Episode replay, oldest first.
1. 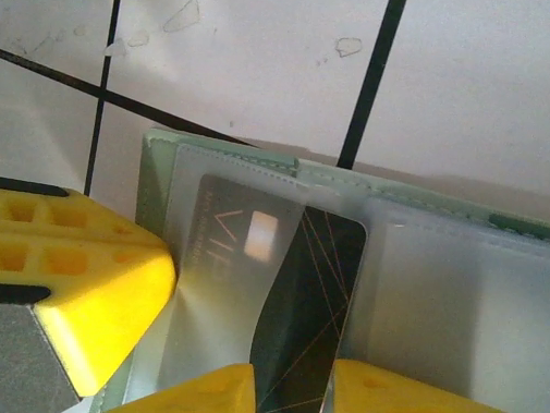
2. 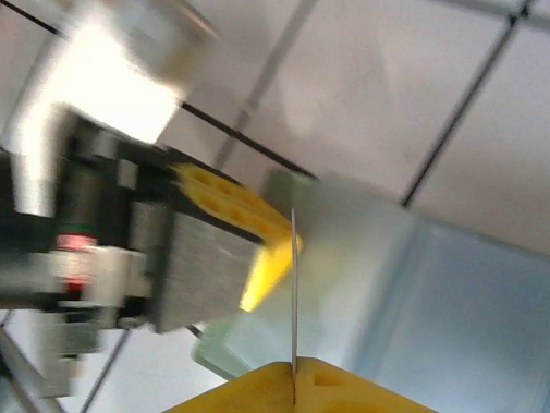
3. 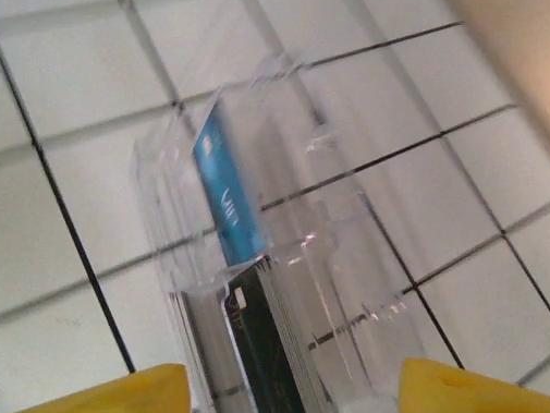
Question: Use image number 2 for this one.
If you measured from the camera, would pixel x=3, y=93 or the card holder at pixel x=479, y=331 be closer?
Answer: The card holder at pixel x=479, y=331

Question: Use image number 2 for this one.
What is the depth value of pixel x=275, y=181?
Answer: About 21.7 cm

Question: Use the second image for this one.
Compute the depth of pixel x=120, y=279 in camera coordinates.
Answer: About 13.4 cm

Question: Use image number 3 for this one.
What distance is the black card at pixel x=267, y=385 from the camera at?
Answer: About 21.3 cm

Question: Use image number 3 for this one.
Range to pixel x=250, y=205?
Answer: About 22.6 cm

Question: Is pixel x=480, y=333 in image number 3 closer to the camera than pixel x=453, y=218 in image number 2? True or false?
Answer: False

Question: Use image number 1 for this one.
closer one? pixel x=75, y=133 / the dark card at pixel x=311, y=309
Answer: The dark card at pixel x=311, y=309

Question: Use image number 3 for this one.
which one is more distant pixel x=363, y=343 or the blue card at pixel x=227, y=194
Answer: Pixel x=363, y=343

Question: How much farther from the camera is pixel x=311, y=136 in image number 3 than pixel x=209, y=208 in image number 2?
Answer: 18.5 cm

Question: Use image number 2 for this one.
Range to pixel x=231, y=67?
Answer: About 24.4 cm

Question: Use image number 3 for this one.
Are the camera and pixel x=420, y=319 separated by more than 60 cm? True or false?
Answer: False

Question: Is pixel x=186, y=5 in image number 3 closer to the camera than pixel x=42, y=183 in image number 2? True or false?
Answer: False

